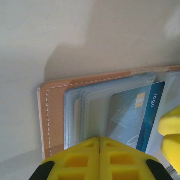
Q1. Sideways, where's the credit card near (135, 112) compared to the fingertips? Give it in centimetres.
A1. It's 2.5 centimetres to the right.

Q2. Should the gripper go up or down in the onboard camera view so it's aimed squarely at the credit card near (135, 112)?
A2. Up, in the camera frame.

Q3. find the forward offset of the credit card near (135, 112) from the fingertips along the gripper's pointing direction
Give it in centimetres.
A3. 1.8 centimetres ahead.

